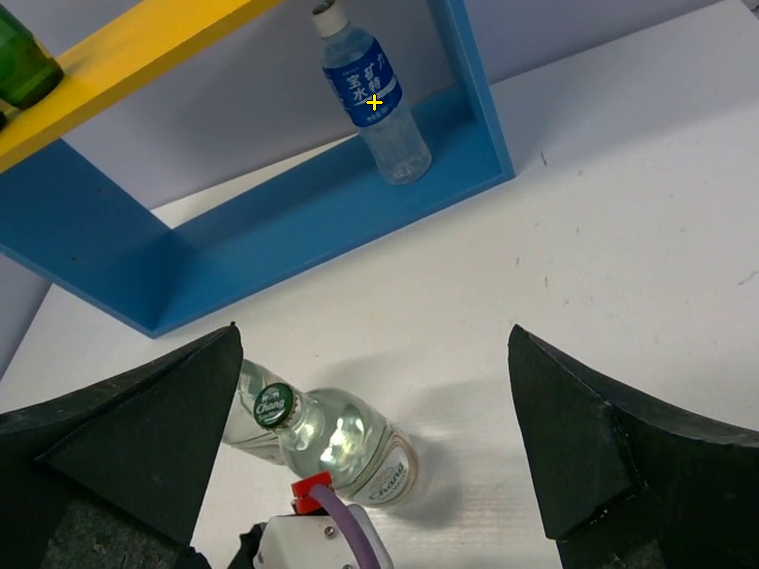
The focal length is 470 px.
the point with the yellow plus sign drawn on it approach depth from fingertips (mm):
360
